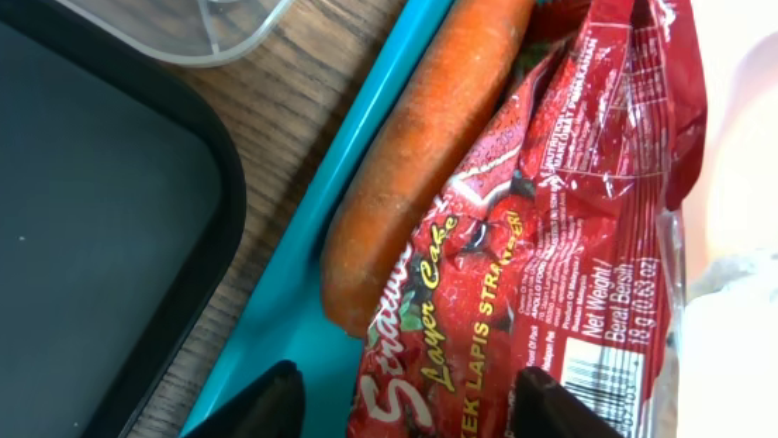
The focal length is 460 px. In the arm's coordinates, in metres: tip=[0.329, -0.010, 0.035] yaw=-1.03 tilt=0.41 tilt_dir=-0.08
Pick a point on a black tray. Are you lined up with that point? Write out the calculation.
Black tray: at (104, 196)
Where the gripper would land: (406, 385)
Gap right in the image ≈ -0.068 m
Gap up in the image ≈ 0.038 m
Image right, in the arm's axes = (cos(yaw), sin(yaw)) = (cos(-1.03), sin(-1.03)) = (0.515, -0.857)
Image up, in the arm's axes = (-sin(yaw), cos(yaw)) = (0.857, 0.515)
Move = gap right · image right + gap up · image up = -0.068 · (0.515, -0.857) + 0.038 · (0.857, 0.515) = (-0.002, 0.078) m
Goal = tip + move = (0.329, -0.010) + (-0.002, 0.078) = (0.327, 0.068) m
Distance to move = √((-0.002)² + 0.078²) = 0.078 m
Lined up (within 0.02 m)? 0.078 ≥ 0.02, so no
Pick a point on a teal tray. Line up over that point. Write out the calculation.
Teal tray: at (286, 330)
Where the gripper would land: (406, 385)
Gap right in the image ≈ -0.025 m
Gap up in the image ≈ 0.001 m
Image right, in the arm's axes = (cos(yaw), sin(yaw)) = (cos(-1.03), sin(-1.03)) = (0.515, -0.857)
Image up, in the arm's axes = (-sin(yaw), cos(yaw)) = (0.857, 0.515)
Move = gap right · image right + gap up · image up = -0.025 · (0.515, -0.857) + 0.001 · (0.857, 0.515) = (-0.012, 0.022) m
Goal = tip + move = (0.329, -0.010) + (-0.012, 0.022) = (0.317, 0.012) m
Distance to move = √((-0.012)² + 0.022²) = 0.025 m
Lined up already (within 0.02 m)? 0.025 ≥ 0.02, so no
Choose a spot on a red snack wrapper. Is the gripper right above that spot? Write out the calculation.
Red snack wrapper: at (536, 280)
Where the gripper would land: (406, 385)
Gap right in the image ≈ 0.034 m
Gap up in the image ≈ 0.019 m
Image right, in the arm's axes = (cos(yaw), sin(yaw)) = (cos(-1.03), sin(-1.03)) = (0.515, -0.857)
Image up, in the arm's axes = (-sin(yaw), cos(yaw)) = (0.857, 0.515)
Move = gap right · image right + gap up · image up = 0.034 · (0.515, -0.857) + 0.019 · (0.857, 0.515) = (0.034, -0.019) m
Goal = tip + move = (0.329, -0.010) + (0.034, -0.019) = (0.363, -0.029) m
Distance to move = √(0.034² + (-0.019)²) = 0.039 m
Lined up (within 0.02 m)? 0.039 ≥ 0.02, so no
